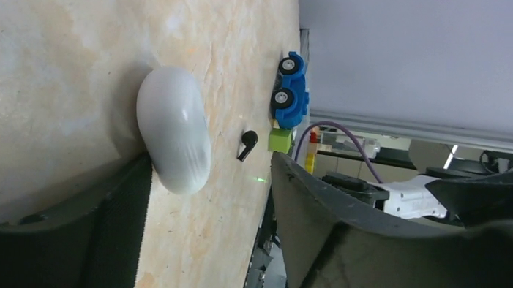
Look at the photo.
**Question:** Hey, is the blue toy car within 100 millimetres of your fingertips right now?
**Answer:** no

